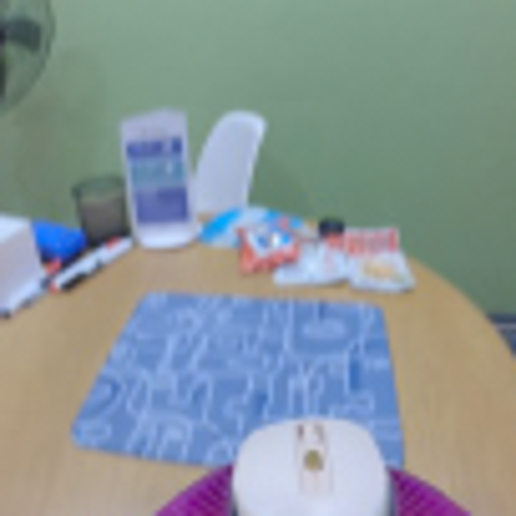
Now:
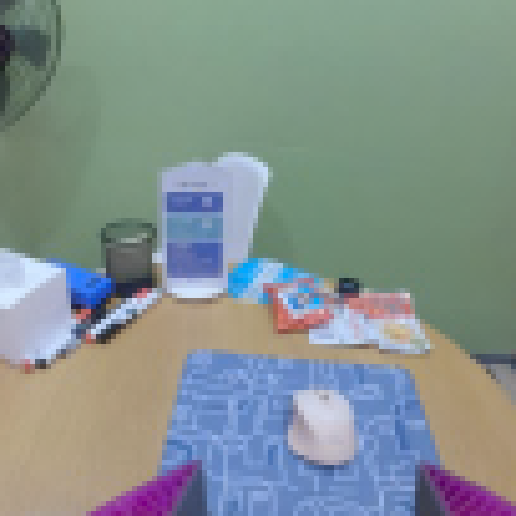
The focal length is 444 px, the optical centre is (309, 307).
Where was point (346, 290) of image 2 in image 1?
[328, 230]
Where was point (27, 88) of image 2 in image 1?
[24, 73]
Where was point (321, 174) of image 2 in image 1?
[331, 129]
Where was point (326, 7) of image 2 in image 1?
out of view
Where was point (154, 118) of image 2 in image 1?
[157, 88]
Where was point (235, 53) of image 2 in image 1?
[230, 16]
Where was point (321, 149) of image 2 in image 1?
[328, 103]
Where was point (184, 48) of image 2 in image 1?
[179, 17]
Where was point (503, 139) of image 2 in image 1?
out of view
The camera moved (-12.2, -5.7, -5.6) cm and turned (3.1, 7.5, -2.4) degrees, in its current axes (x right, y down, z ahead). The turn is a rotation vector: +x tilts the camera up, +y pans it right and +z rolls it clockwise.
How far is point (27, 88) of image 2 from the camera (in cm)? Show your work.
In image 1: (24, 73)
Lens distortion: too large to triangulate
Estimated depth ≈ 82.4 cm
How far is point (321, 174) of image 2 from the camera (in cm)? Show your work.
In image 1: (331, 129)
Lens distortion: too large to triangulate
Estimated depth ≈ 139.5 cm
